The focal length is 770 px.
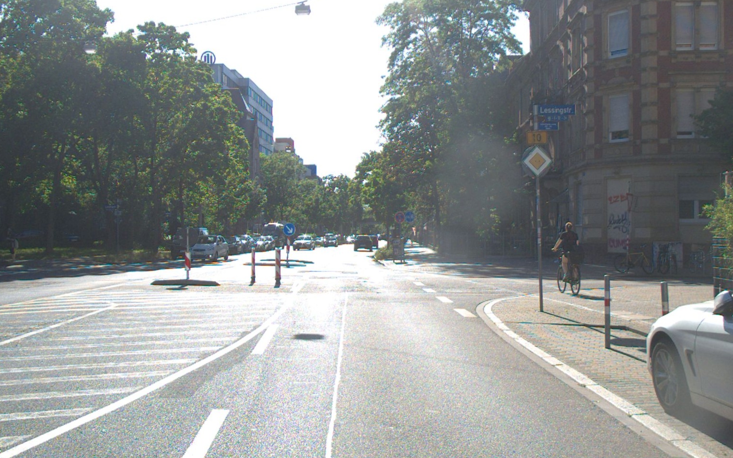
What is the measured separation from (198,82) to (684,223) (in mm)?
30368

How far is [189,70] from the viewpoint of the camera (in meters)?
47.9

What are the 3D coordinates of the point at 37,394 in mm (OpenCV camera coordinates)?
(-3026, 1450, 7061)

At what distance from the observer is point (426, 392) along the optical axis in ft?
24.4

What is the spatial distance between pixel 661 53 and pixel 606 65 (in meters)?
2.41

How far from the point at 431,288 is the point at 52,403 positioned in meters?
15.1

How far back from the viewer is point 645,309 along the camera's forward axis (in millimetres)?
14400

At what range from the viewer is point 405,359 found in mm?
9224

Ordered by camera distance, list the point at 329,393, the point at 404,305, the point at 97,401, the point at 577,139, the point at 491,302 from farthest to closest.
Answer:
the point at 577,139, the point at 491,302, the point at 404,305, the point at 329,393, the point at 97,401

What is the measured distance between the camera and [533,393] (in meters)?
7.47

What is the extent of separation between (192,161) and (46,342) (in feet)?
133

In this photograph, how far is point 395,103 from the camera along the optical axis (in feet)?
188

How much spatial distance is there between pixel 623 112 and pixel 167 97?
27.4 m

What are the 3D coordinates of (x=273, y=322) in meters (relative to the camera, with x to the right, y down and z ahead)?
(-1.54, 1.48, 12.87)

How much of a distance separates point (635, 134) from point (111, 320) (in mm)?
26563

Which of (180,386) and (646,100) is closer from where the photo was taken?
(180,386)

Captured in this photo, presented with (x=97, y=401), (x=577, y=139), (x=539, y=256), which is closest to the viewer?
(x=97, y=401)

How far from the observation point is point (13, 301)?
16691mm

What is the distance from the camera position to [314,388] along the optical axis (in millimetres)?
7734

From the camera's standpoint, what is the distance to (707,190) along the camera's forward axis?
33438 mm

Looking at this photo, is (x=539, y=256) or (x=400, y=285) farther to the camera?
(x=539, y=256)

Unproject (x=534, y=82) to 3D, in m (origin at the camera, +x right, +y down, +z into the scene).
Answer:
(10.73, -8.91, 49.54)

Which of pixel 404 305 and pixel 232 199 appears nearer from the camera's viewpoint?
pixel 404 305
